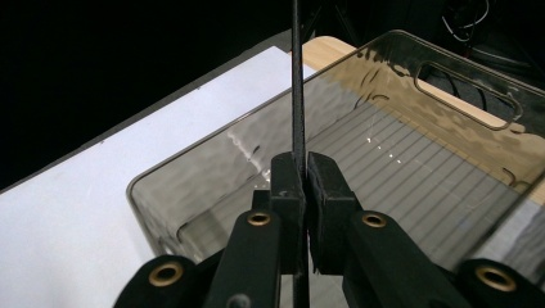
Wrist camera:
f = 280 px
Between the surface at (76, 198) and the surface at (406, 229), the object deeper in the scene is the surface at (76, 198).
The depth at the surface at (143, 218) is 16.0 centimeters.
distance from the surface at (298, 231) to the surface at (35, 82) is roughly 52.1 centimeters
